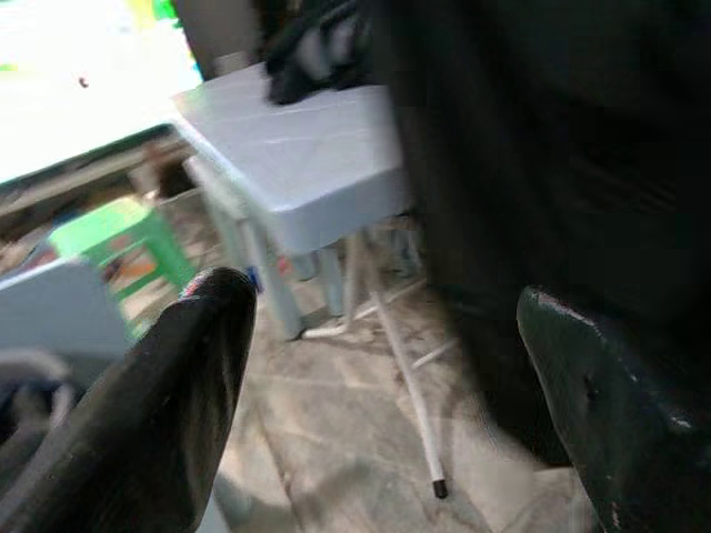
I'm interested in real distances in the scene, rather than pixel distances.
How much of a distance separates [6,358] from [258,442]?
2.004 ft

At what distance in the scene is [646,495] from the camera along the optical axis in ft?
0.203

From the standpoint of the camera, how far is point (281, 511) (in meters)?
0.901

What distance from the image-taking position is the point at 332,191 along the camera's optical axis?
1.208 ft

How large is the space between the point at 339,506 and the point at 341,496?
19 millimetres

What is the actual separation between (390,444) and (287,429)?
0.248 m

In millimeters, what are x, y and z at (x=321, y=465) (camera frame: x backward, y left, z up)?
(-958, 81, -427)

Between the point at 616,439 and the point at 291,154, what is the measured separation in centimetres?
42.8

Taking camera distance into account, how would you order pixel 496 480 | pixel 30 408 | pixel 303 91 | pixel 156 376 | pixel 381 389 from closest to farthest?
1. pixel 156 376
2. pixel 30 408
3. pixel 303 91
4. pixel 496 480
5. pixel 381 389

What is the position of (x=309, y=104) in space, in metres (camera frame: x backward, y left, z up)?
(-0.610, 0.068, 0.218)

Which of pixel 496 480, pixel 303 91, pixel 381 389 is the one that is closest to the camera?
pixel 303 91

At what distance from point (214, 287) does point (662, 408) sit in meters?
0.072

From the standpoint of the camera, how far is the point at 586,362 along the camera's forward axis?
0.241 ft

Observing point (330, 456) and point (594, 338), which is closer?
point (594, 338)

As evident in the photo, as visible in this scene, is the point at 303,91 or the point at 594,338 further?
the point at 303,91

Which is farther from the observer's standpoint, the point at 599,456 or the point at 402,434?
the point at 402,434

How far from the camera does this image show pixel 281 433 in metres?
1.038

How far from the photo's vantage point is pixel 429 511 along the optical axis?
84.8 centimetres

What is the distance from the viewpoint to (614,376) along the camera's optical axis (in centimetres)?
6.6

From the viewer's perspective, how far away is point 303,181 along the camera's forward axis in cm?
39.2

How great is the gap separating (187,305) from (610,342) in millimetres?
67

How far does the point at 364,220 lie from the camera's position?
1.274ft

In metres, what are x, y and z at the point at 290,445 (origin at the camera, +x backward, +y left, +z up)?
(-1.010, 0.155, -0.405)
